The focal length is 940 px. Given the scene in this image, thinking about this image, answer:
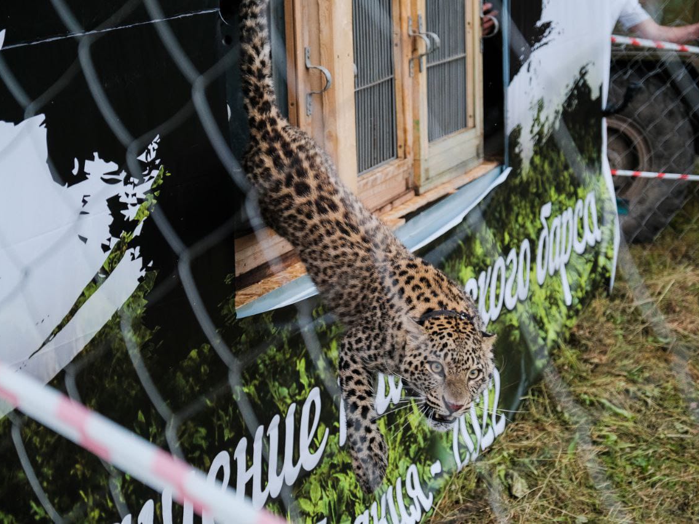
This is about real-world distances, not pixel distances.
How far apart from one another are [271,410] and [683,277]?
2.70 m

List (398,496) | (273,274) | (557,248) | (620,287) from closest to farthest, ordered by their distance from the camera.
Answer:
(273,274)
(398,496)
(557,248)
(620,287)

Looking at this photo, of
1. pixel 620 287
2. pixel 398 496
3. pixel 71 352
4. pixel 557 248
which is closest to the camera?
pixel 71 352

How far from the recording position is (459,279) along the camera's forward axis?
2567 millimetres

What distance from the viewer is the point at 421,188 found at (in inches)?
97.3

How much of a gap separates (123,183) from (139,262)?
14 centimetres

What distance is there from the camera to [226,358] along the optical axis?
179cm

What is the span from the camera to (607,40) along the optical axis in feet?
11.6

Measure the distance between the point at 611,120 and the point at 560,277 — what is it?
4.67 feet

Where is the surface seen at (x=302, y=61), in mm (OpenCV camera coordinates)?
(-92, -395, 1852)

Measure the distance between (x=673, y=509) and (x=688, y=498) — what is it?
0.07 meters

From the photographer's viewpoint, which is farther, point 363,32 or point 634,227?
point 634,227

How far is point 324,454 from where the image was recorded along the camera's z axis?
7.04 ft

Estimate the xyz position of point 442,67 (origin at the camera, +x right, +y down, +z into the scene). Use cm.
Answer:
(26, -54, 261)

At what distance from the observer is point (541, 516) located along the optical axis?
2763mm

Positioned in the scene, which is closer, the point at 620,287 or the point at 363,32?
the point at 363,32

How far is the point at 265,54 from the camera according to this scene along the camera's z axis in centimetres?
171

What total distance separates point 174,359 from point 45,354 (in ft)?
0.98

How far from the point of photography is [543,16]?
2.94 metres

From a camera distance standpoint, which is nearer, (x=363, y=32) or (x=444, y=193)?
(x=363, y=32)

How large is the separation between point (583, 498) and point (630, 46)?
7.61ft

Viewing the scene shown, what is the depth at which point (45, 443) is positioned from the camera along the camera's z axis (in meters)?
1.45

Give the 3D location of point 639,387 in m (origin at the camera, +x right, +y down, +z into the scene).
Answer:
(1.05, 0.45, 3.39)
